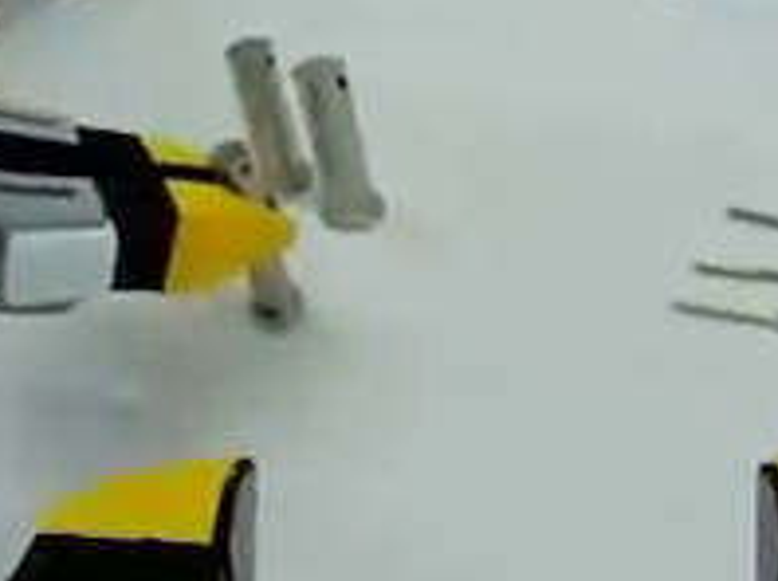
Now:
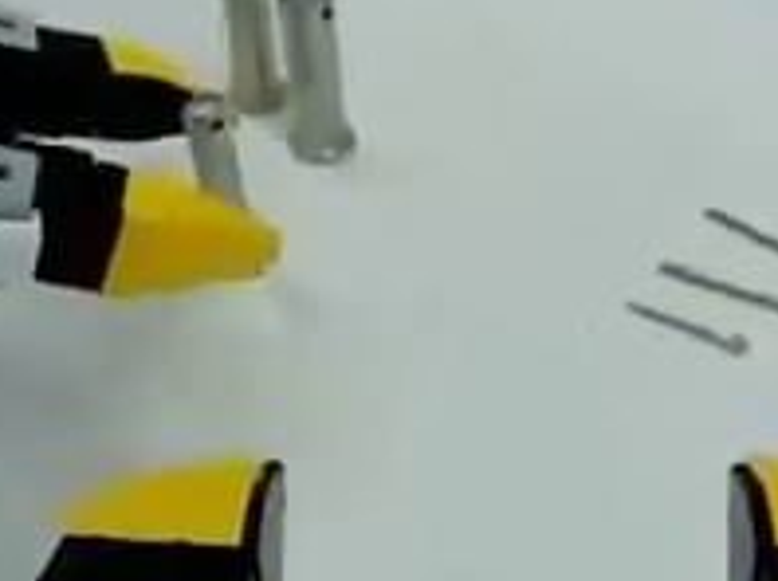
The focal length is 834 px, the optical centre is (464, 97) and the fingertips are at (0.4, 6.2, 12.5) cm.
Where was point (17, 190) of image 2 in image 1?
[88, 205]
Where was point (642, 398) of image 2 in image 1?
[680, 391]
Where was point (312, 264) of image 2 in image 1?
[359, 317]
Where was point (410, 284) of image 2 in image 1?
[456, 320]
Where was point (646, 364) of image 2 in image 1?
[686, 356]
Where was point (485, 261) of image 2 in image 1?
[524, 289]
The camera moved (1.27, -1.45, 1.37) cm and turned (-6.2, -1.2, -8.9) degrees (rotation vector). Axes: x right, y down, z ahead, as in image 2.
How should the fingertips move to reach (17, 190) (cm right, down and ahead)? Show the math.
Match in image 1: (88, 205)
Lens distortion: too large to triangulate
Estimated depth: about 16.4 cm
Right of the camera: about -9.8 cm
Down from the camera: about 2.0 cm
Offset = (right, down, depth) - fingertips = (-9.8, 2.0, 16.4) - (0.4, 6.2, 12.5) = (-10.2, -4.2, 3.9) cm
Would closing now pinch that exact spot? no
